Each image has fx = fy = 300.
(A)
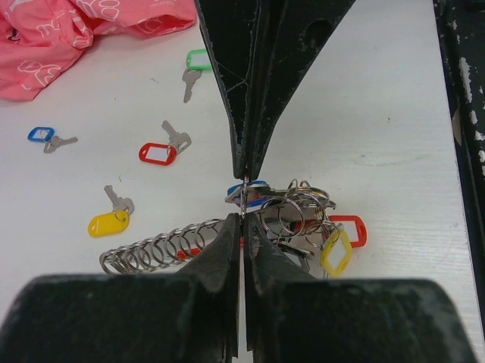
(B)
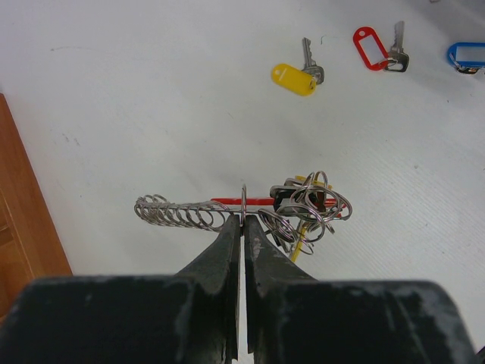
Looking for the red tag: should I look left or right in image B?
right
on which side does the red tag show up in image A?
left
